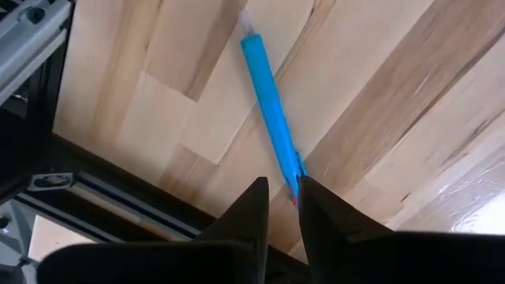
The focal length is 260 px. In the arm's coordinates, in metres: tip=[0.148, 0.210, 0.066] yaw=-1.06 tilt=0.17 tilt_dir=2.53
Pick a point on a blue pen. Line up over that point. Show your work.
Blue pen: at (268, 110)
Spot straight below the gripper: (290, 127)
Error right in the picture: about -0.014 m
Error up in the picture: about 0.012 m
Picture right, in the arm's axes = (cos(yaw), sin(yaw)) = (cos(-1.06), sin(-1.06)) = (0.489, -0.872)
Picture up, in the arm's axes = (-sin(yaw), cos(yaw)) = (0.872, 0.489)
Move = error right * picture right + error up * picture up = -0.014 * (0.489, -0.872) + 0.012 * (0.872, 0.489) = (0.004, 0.018) m
Target = tip + move = (0.148, 0.210) + (0.004, 0.018) = (0.152, 0.228) m
Length of the move = sqrt(0.004^2 + 0.018^2) = 0.018 m
Lined up before the move (within 0.02 m)? 0.018 < 0.02, so yes
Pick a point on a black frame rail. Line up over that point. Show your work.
Black frame rail: at (118, 200)
Spot straight below the gripper: (290, 127)
Error right in the picture: about -0.132 m
Error up in the picture: about -0.065 m
Picture right, in the arm's axes = (cos(yaw), sin(yaw)) = (cos(-1.06), sin(-1.06)) = (0.489, -0.872)
Picture up, in the arm's axes = (-sin(yaw), cos(yaw)) = (0.872, 0.489)
Move = error right * picture right + error up * picture up = -0.132 * (0.489, -0.872) + (-0.065) * (0.872, 0.489) = (-0.121, 0.083) m
Target = tip + move = (0.148, 0.210) + (-0.121, 0.083) = (0.027, 0.293) m
Length of the move = sqrt((-0.121)^2 + 0.083^2) = 0.147 m
Lined up before the move (within 0.02 m)? 0.147 >= 0.02, so no
